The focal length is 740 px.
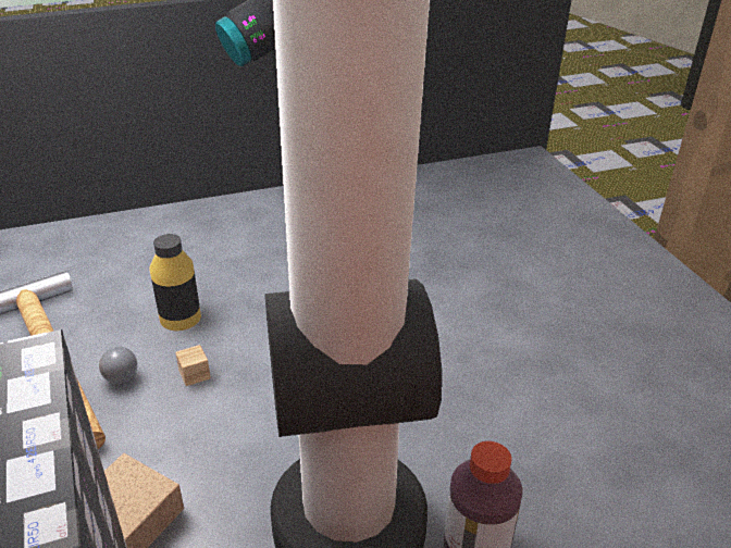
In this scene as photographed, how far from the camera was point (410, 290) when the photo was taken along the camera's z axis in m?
0.504

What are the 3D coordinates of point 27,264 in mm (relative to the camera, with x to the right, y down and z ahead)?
(-447, -12, 951)

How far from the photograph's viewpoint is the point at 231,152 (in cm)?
107.1

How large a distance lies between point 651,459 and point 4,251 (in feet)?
2.720

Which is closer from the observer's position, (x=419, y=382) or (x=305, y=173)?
(x=305, y=173)

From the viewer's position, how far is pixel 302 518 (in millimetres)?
602

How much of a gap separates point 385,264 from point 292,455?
33.4cm

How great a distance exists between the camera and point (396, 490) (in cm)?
62.6

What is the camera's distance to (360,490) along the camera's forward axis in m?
0.550

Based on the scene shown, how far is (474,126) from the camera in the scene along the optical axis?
1183 mm

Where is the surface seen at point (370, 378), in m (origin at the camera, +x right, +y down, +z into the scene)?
(0.003, 0.067, 0.474)

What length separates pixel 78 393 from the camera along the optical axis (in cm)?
43.1

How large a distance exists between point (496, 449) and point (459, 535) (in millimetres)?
80

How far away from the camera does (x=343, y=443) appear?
0.518 meters

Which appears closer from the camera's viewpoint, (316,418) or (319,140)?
(319,140)

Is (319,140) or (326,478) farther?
(326,478)

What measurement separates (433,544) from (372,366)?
232 millimetres
